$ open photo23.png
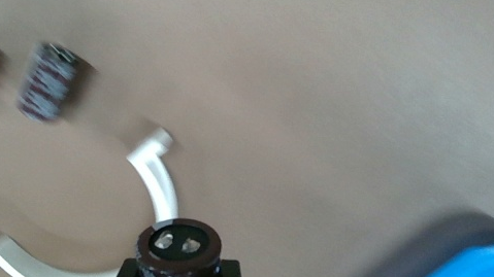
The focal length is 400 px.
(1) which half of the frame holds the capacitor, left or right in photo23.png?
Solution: Left.
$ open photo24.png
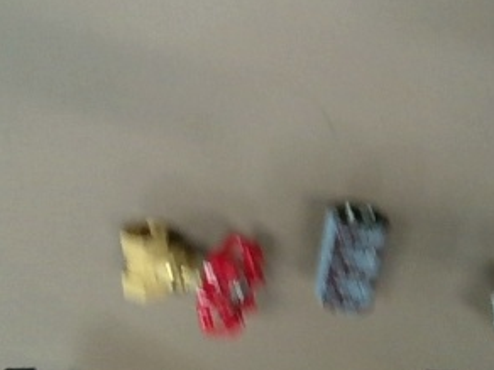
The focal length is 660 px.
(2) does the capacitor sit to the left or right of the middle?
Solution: Right.
